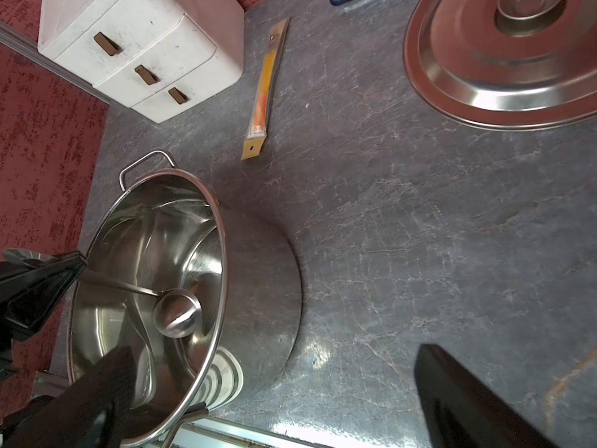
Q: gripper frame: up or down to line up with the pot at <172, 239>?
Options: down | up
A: down
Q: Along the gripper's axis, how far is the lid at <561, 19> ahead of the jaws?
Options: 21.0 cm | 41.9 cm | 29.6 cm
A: 29.6 cm
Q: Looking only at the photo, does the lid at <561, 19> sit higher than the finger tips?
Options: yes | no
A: yes
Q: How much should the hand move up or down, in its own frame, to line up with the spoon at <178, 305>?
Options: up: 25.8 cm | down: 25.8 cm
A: down: 25.8 cm
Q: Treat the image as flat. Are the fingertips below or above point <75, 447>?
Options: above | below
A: above
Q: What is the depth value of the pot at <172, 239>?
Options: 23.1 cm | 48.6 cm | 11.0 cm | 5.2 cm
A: 48.6 cm
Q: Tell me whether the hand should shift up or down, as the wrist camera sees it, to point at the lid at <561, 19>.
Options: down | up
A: up
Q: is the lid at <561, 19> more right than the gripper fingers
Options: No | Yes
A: Yes
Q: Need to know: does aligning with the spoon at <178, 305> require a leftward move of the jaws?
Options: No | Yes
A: Yes
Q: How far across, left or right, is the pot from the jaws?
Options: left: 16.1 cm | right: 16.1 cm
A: left: 16.1 cm
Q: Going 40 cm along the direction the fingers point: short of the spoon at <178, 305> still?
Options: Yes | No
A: No
